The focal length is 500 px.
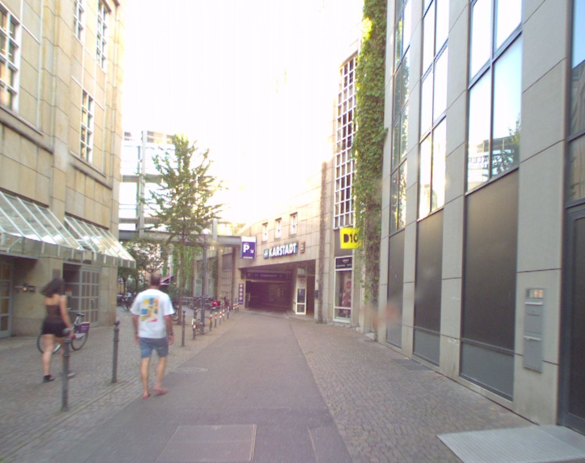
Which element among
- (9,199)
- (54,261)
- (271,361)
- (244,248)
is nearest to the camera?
(271,361)

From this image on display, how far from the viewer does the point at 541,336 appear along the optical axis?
577 centimetres

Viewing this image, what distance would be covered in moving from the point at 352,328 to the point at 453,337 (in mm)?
13088

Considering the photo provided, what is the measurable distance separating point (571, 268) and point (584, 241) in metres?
0.36

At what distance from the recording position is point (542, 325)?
5.71 metres

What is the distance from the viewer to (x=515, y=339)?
20.8ft

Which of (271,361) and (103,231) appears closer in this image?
(271,361)

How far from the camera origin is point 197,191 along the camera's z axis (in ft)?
75.6

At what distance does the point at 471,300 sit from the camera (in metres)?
8.01

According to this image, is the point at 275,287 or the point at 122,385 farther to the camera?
the point at 275,287

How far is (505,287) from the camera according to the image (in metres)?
6.88

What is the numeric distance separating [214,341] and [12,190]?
727 cm

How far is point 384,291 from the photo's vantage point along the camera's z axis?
48.1 feet

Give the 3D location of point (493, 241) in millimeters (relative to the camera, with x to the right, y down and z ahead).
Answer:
(2829, 179, 7387)

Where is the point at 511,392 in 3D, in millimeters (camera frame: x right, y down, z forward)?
(2758, 2026, 6384)

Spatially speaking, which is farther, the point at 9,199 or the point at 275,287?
the point at 275,287

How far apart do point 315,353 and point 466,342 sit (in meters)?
4.83

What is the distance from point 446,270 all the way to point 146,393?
5659mm

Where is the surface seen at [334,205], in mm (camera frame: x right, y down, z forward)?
(1990, -1161, 25327)

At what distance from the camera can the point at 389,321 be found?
14.2 metres

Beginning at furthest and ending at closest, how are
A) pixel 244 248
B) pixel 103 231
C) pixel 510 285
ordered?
pixel 244 248 > pixel 103 231 > pixel 510 285

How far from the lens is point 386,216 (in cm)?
1490

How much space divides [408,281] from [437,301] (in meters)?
2.21
